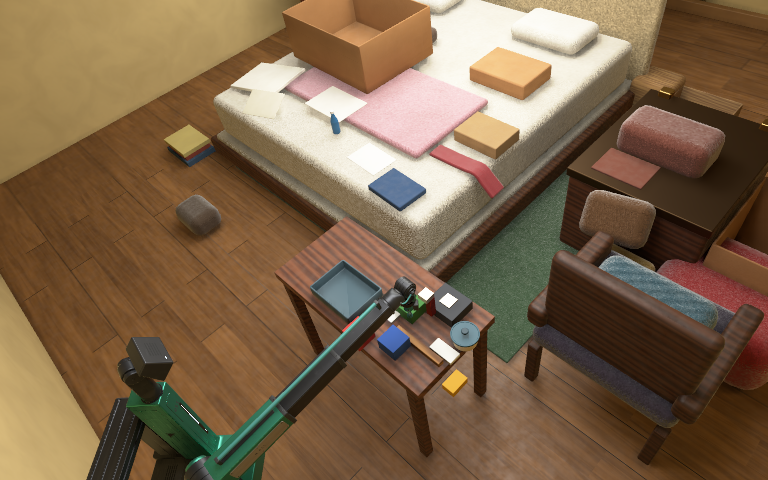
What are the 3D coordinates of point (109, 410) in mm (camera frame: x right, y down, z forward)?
(-1645, 1021, 3172)

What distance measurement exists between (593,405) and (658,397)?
56.6 cm

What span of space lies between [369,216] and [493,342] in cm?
109.6

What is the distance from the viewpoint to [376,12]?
14.392 ft

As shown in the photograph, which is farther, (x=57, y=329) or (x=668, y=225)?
(x=57, y=329)

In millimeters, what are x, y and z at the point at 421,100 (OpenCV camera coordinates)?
(266, -991, 3761)

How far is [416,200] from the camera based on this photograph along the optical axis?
3175mm

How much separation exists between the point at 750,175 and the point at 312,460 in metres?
2.793

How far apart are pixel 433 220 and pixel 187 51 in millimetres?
3847

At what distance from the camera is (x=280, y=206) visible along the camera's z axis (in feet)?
13.675

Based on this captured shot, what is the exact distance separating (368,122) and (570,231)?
153.5cm

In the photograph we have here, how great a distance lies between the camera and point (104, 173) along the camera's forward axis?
4782 mm

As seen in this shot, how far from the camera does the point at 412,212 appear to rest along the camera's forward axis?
3112mm

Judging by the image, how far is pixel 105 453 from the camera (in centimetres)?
164.3

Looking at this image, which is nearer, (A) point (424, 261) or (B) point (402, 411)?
(B) point (402, 411)

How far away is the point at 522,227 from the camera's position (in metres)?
3.657

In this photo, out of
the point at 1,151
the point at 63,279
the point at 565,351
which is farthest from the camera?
the point at 1,151

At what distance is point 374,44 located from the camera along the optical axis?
3.706 m

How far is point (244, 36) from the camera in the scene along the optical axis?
19.413 feet

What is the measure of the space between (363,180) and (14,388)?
2100 millimetres

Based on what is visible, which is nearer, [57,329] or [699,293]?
[699,293]

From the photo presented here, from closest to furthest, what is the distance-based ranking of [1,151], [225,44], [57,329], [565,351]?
[565,351] → [57,329] → [1,151] → [225,44]

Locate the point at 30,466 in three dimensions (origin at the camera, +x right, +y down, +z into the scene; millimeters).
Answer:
(-1281, 821, 1919)
